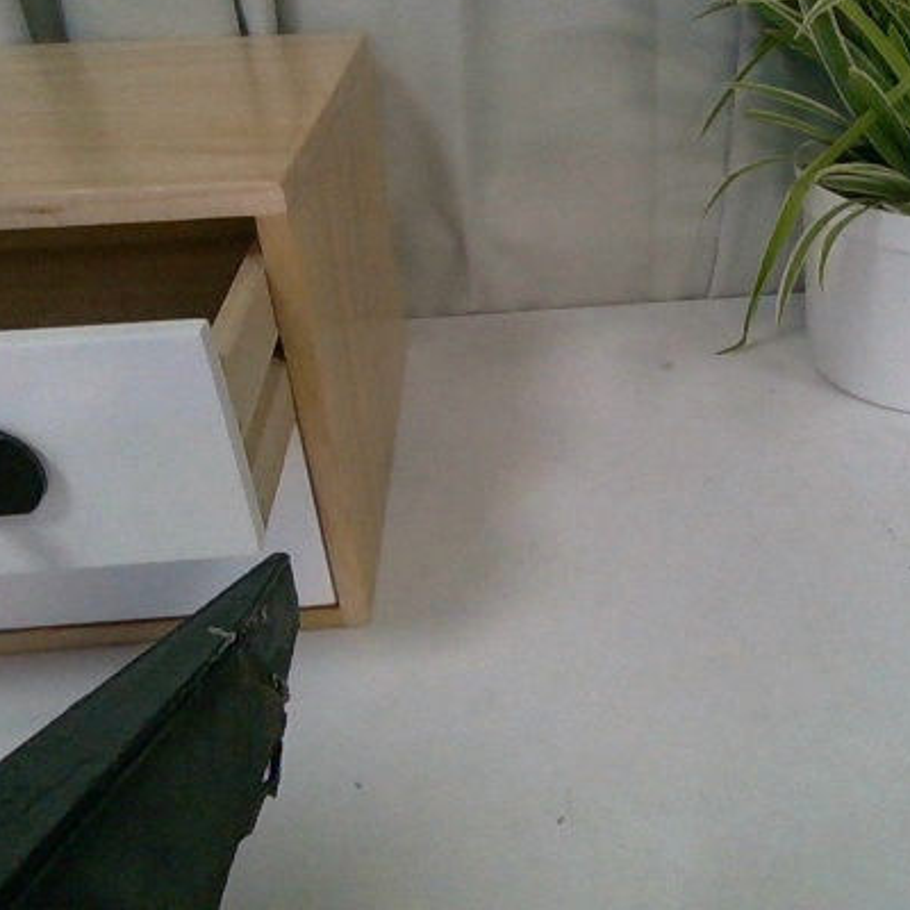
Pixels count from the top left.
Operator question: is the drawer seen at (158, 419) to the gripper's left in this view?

Yes

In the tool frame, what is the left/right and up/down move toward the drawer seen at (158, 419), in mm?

It's 122 mm left and 64 mm down in the gripper's frame.

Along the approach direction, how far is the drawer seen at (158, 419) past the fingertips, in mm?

Still 131 mm.

